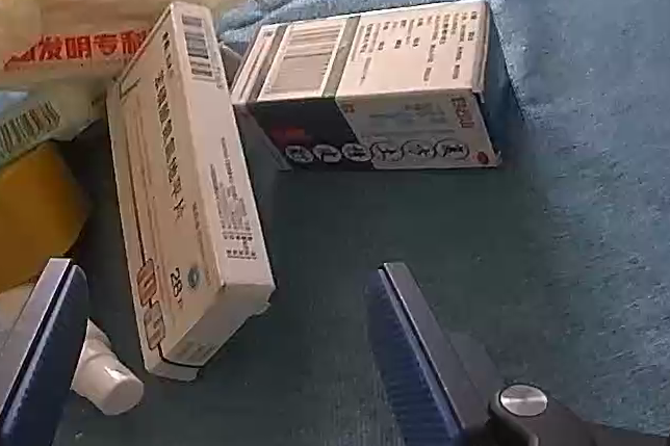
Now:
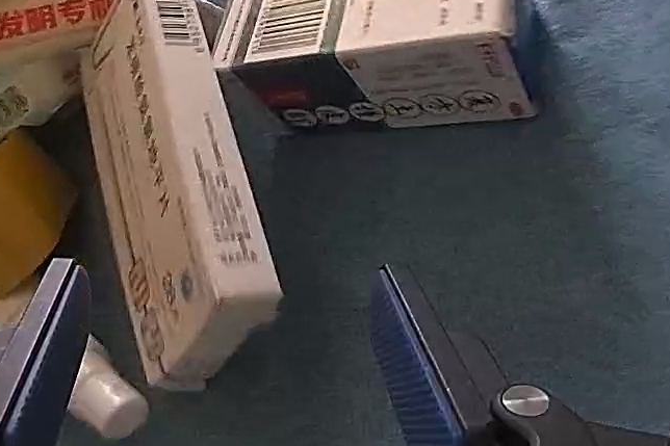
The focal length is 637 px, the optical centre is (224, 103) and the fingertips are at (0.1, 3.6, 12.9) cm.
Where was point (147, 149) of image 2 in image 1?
[167, 165]
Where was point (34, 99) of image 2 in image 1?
[66, 117]
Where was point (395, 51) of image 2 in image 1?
[385, 100]
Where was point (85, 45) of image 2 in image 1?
[114, 76]
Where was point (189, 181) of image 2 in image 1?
[204, 190]
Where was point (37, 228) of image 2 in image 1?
[56, 231]
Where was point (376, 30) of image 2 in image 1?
[370, 82]
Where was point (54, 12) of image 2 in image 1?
[90, 43]
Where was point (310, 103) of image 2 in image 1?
[309, 141]
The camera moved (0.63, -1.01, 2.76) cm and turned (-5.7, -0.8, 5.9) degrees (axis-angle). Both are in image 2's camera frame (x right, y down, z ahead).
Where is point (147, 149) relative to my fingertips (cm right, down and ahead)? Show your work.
Match in image 1: (167, 165)
Lens distortion: small
Corrected for the turn = (167, 165) rotated by (5.7, 0.8, -5.9) degrees = (180, 107)
Shift in y = 107 − 149 = -42 px
Pixels from centre = 107 − 103 = 4 px
Depth = (focal length × move down − pixels from centre × move ahead) ÷ shift = (637 × (-1.01) − 4 × 2.76) ÷ (-42) = (-643.37 − 11.04) ÷ (-42) = -654.41 ÷ (-42) = 15.6 cm
Right of the camera = (x − centre x) × depth ÷ focal length = (147 − 224) × 15.6 ÷ 637 = -1.9 cm
Down from the camera = (y − centre y) × depth ÷ focal length = (149 − 103) × 15.6 ÷ 637 = 1.1 cm
Offset = (right, down, depth) − fingertips = (-1.9, 1.1, 15.6) − (0.1, 3.6, 12.9) = (-2.0, -2.5, 2.7) cm
Would the fingertips close on that exact spot? no
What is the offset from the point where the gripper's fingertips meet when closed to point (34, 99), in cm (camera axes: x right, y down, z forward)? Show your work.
Match in image 1: (66, 117)
Lens distortion: small
Corrected for the turn = (66, 117) rotated by (5.7, 0.8, -5.9) degrees = (74, 69)
Shift in x = 74 − 34 = 40 px
Pixels from centre = 74 − 224 = -150 px
Depth = (focal length × move right − pixels from centre × move ahead) ÷ shift = (637 × 0.63 − (-150) × 2.76) ÷ 40 = (401.31 − (-414)) ÷ 40 = 815.31 ÷ 40 = 20.4 cm
Right of the camera ≈ -6.3 cm
Down from the camera ≈ -0.1 cm
Offset = (right, down, depth) − fingertips = (-6.3, -0.1, 20.4) − (0.1, 3.6, 12.9) = (-6.4, -3.7, 7.5) cm
Would the fingertips close on that exact spot? no
